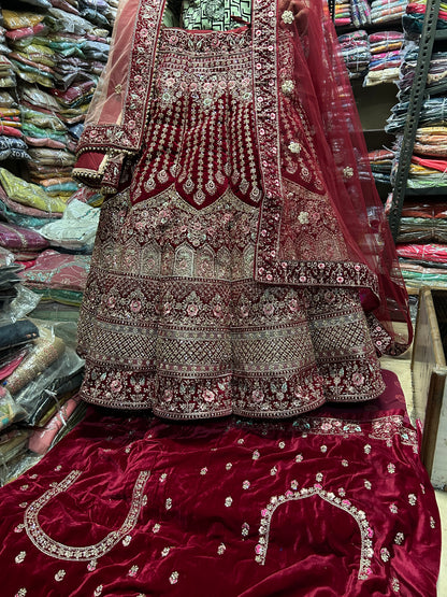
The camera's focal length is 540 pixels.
Could you check which is nearer to the camera, the patterned textile at (204, 265) or the zari border at (84, 550)?
Answer: zari border
For the zari border at (84, 550), is its width over 0.1 metres? Write 1 for yes and 0 for no.
Answer: 1
In the real world, how long is the patterned textile at (204, 265)? Use m. No need to be exact. Just the number.
Answer: 1.0
